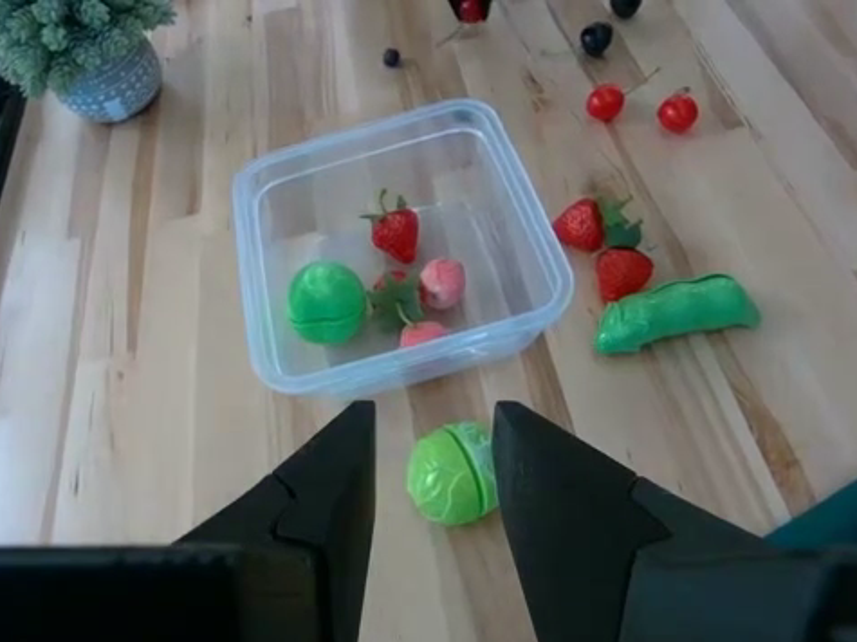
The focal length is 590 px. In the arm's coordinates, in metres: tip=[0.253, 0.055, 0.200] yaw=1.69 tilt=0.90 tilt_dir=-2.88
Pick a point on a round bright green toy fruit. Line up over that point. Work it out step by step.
Round bright green toy fruit: at (450, 480)
Going straight down, the gripper lands at: (493, 588)
Gap right in the picture ≈ -0.016 m
Gap up in the picture ≈ 0.046 m
Picture right, in the arm's axes = (cos(yaw), sin(yaw)) = (cos(1.69), sin(1.69)) = (-0.119, 0.993)
Picture up, in the arm's axes = (-sin(yaw), cos(yaw)) = (-0.993, -0.119)
Move = gap right × picture right + gap up × picture up = -0.016 × (-0.119, 0.993) + 0.046 × (-0.993, -0.119) = (-0.044, -0.021) m
New position = tip + move = (0.253, 0.055) + (-0.044, -0.021) = (0.209, 0.034) m
Distance to move = √((-0.044)² + (-0.021)²) = 0.049 m
Lined up before moving (within 0.02 m)? 0.049 ≥ 0.02, so no
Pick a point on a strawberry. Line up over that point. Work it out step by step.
Strawberry: at (623, 262)
Going straight down, the gripper lands at: (493, 588)
Gap right in the picture ≈ 0.091 m
Gap up in the picture ≈ 0.171 m
Picture right, in the arm's axes = (cos(yaw), sin(yaw)) = (cos(1.69), sin(1.69)) = (-0.119, 0.993)
Picture up, in the arm's axes = (-sin(yaw), cos(yaw)) = (-0.993, -0.119)
Move = gap right × picture right + gap up × picture up = 0.091 × (-0.119, 0.993) + 0.171 × (-0.993, -0.119) = (-0.181, 0.070) m
New position = tip + move = (0.253, 0.055) + (-0.181, 0.070) = (0.072, 0.125) m
Distance to move = √((-0.181)² + 0.070²) = 0.194 m
Lined up before moving (within 0.02 m)? 0.194 ≥ 0.02, so no
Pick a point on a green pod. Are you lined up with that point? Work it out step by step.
Green pod: at (690, 305)
Going straight down, the gripper lands at: (493, 588)
Gap right in the picture ≈ 0.121 m
Gap up in the picture ≈ 0.139 m
Picture right, in the arm's axes = (cos(yaw), sin(yaw)) = (cos(1.69), sin(1.69)) = (-0.119, 0.993)
Picture up, in the arm's axes = (-sin(yaw), cos(yaw)) = (-0.993, -0.119)
Move = gap right × picture right + gap up × picture up = 0.121 × (-0.119, 0.993) + 0.139 × (-0.993, -0.119) = (-0.152, 0.104) m
New position = tip + move = (0.253, 0.055) + (-0.152, 0.104) = (0.101, 0.159) m
Distance to move = √((-0.152)² + 0.104²) = 0.184 m
Lined up (within 0.02 m)? 0.184 ≥ 0.02, so no
